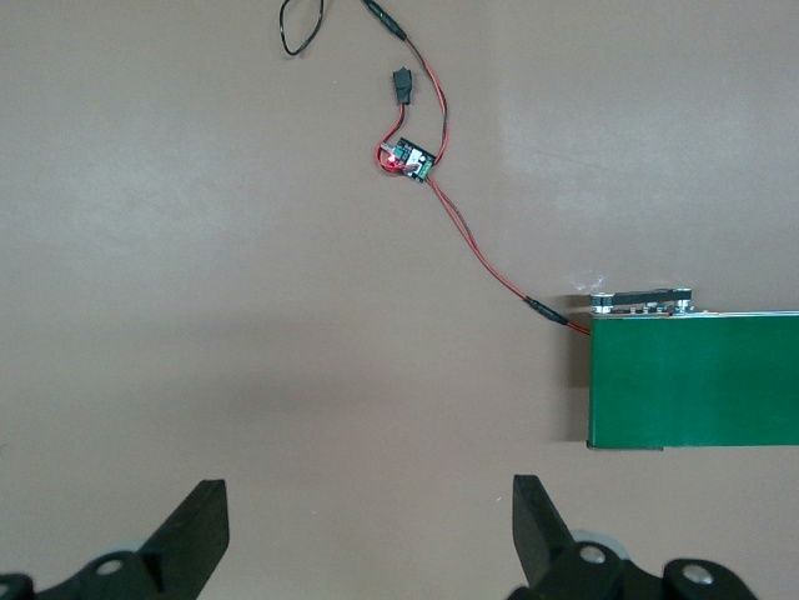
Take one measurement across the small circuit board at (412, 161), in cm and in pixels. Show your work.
True size ≈ 4.8 cm
Edges: (392, 150), (429, 170)
Apparent size = sqrt((429 - 392)^2 + (170 - 150)^2) = 42 px
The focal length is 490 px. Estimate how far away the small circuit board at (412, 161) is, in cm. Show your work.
Distance = focal length * true size / apparent size = 490 * 4.8 / 42 = 56.0 cm
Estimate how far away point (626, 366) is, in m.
0.533
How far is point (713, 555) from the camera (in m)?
0.631
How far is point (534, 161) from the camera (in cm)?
57.1
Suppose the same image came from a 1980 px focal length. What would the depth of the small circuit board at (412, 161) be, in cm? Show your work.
Distance = focal length * true size / apparent size = 1980 * 4.8 / 42 = 226.3 cm
